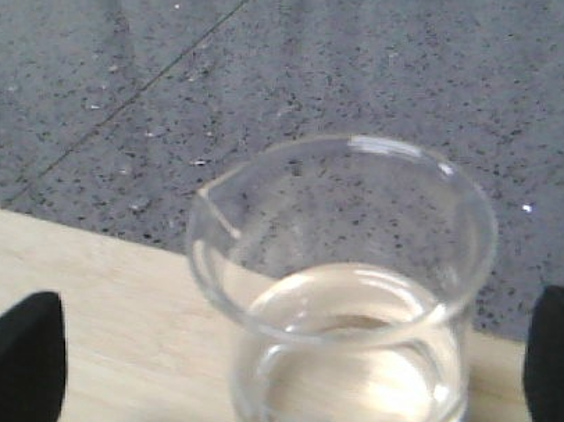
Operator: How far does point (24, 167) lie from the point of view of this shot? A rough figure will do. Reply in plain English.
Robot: Looking through the camera, point (24, 167) is about 11 inches away.
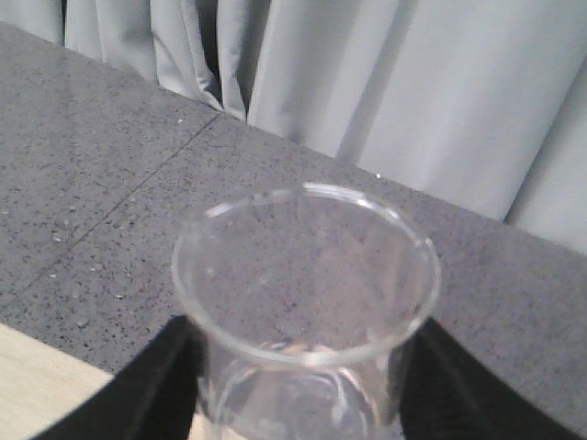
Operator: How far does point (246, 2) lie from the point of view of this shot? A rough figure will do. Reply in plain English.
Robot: Looking through the camera, point (246, 2) is about 19 inches away.
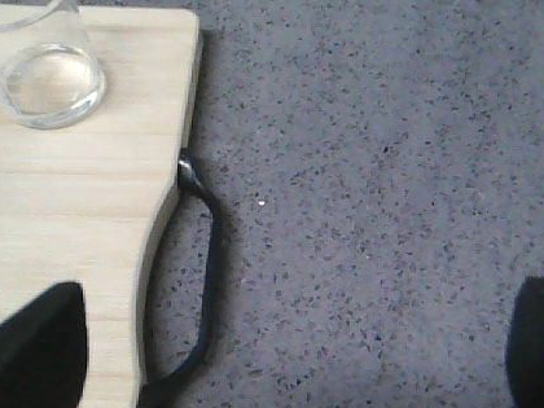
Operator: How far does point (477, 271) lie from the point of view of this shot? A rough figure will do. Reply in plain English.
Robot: Looking through the camera, point (477, 271) is about 10 inches away.
